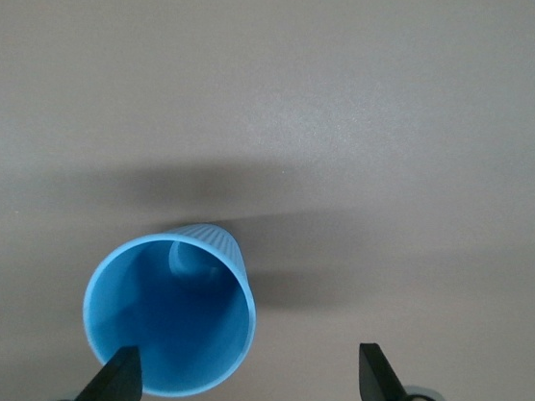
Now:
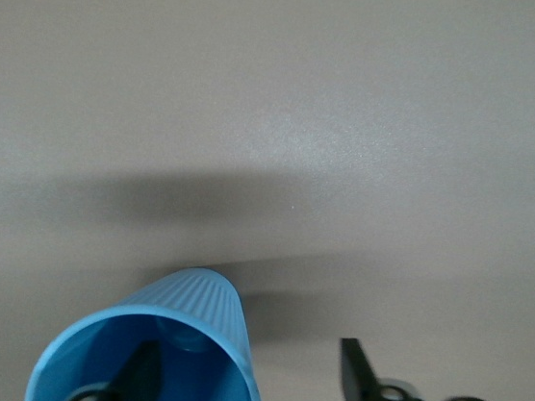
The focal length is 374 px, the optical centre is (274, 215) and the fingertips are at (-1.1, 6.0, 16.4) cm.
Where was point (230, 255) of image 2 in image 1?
[233, 213]
